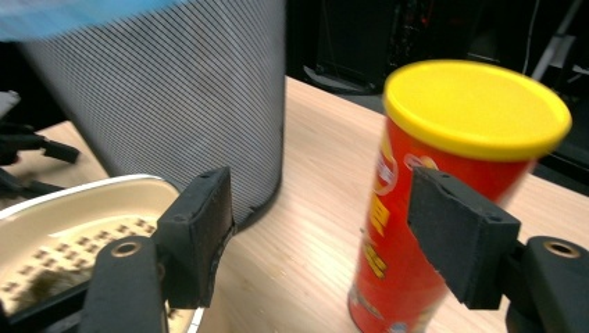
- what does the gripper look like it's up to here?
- it seems to be reaching toward the red canister with the yellow lid, maybe to grab it.
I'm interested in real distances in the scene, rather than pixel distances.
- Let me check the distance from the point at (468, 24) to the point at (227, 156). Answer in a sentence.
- They're about 69.7 inches apart.
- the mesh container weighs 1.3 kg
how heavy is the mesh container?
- the mesh container weighs 1.3 kg.
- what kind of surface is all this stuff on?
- it's on a light, wood-look tabletop.
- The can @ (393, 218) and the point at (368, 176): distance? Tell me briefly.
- approx 9.9 inches
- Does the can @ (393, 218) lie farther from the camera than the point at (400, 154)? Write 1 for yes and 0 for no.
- 1
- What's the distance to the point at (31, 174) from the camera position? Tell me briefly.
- About 16.4 inches.
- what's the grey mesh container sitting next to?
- it's between a pale container with a dotted pattern on the left and a red canister with a yellow lid on the right.
